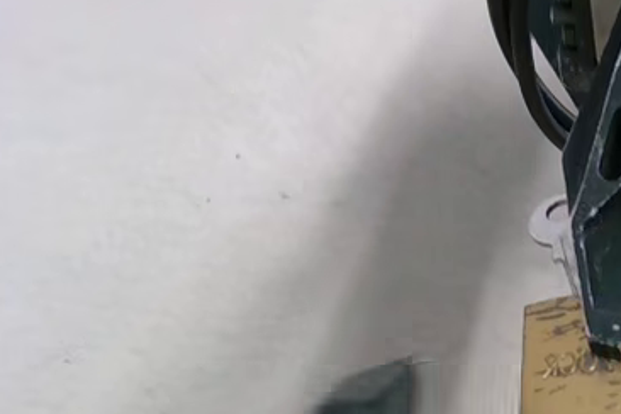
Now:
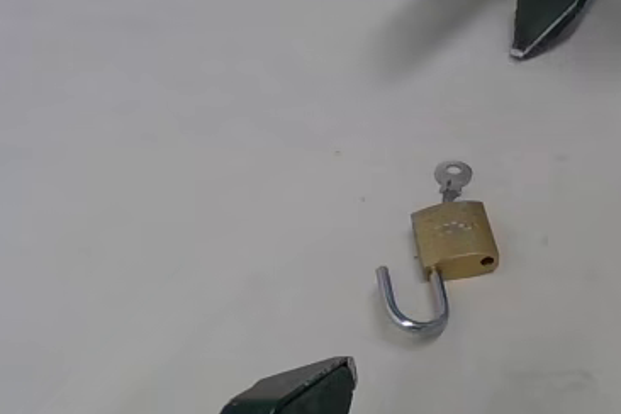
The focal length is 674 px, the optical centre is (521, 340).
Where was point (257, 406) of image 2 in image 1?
on the gripper
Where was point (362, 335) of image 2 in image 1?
out of view
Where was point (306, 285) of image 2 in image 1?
out of view
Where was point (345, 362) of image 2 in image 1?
on the gripper
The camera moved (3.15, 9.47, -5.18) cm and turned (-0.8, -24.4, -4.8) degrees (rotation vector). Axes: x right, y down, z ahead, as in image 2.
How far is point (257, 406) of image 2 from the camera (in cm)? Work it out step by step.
Match in image 1: it moves with the camera, so can't triangulate
Depth ≈ 7.7 cm
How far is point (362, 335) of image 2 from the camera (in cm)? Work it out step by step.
Match in image 1: out of view, so can't triangulate
Depth ≈ 17.8 cm
